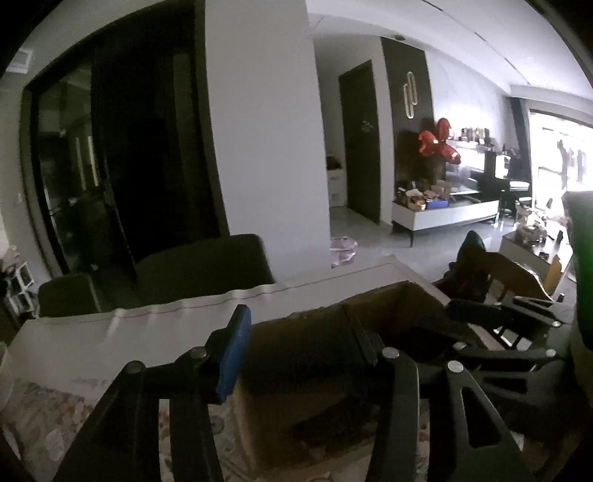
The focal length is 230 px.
Q1. I need to know: is the spot at column 416, row 289 nearer the camera than the spot at column 363, row 276 is? Yes or no?
A1. yes

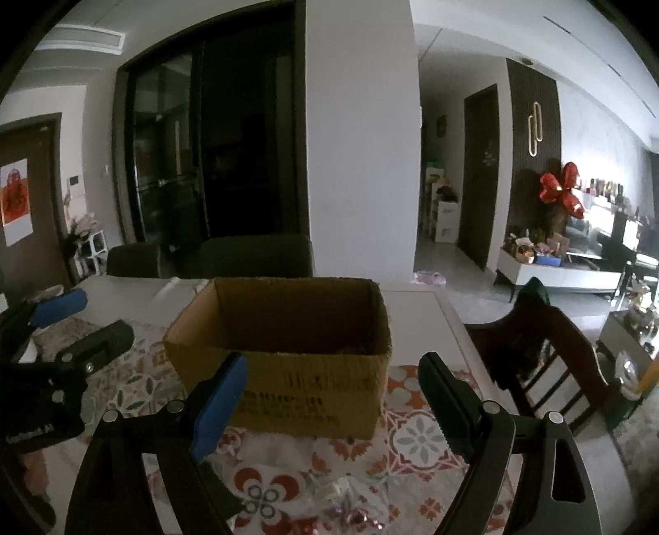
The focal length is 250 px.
Q2. I need to know: is the spot at column 489, row 155 nearer the camera than the spot at column 397, row 247 is? Yes or no?
A2. no

